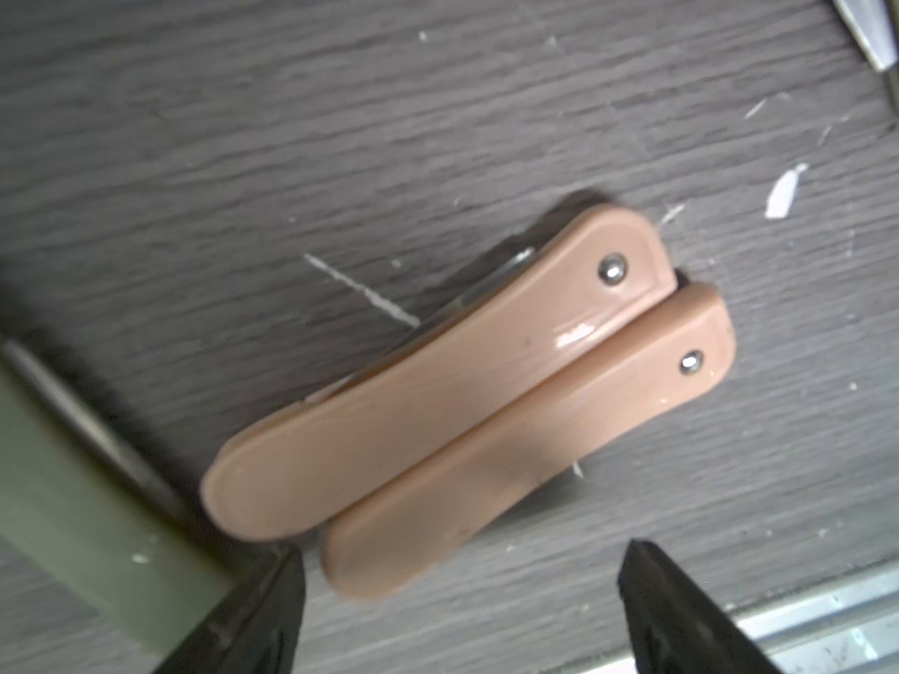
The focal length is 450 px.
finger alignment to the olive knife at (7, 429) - 0.078 m to the left / 0.036 m up
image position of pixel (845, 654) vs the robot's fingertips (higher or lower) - lower
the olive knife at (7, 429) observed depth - 0.079 m
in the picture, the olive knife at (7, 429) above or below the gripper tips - above
